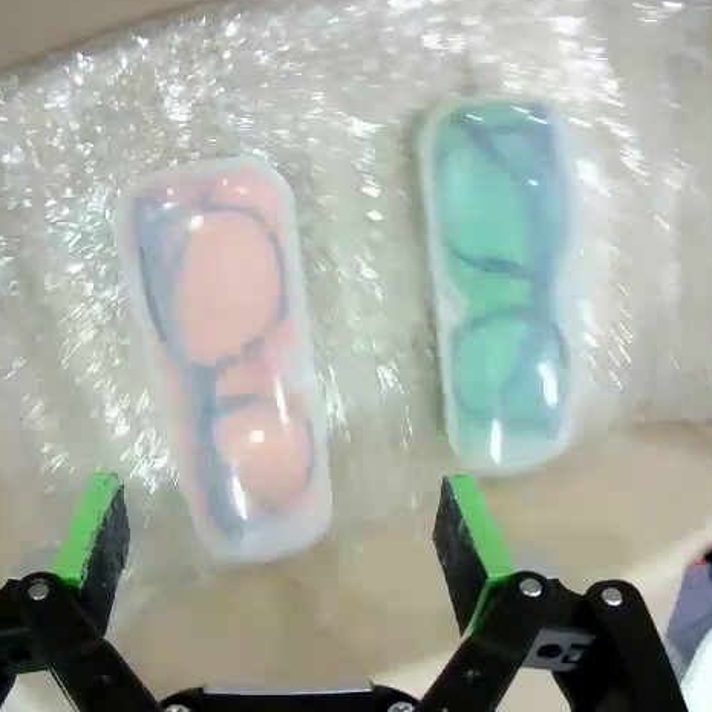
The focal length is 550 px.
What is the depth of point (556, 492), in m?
0.25
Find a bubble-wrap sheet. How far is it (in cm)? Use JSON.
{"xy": [305, 115], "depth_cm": 19.1}
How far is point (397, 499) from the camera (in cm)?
26.3
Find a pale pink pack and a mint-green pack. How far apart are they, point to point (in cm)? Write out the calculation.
Pale pink pack: pixel (225, 352), depth ≈ 22.3 cm
Mint-green pack: pixel (502, 284), depth ≈ 20.4 cm
Gap in the image plane ≈ 11.2 cm
Depth gap = 22.3 - 20.4 = 1.9 cm
Straight-line distance = √(gap in the image plane² + depth gap²) = √(11.2² + 1.9²) = 11.4 cm
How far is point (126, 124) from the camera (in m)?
0.18
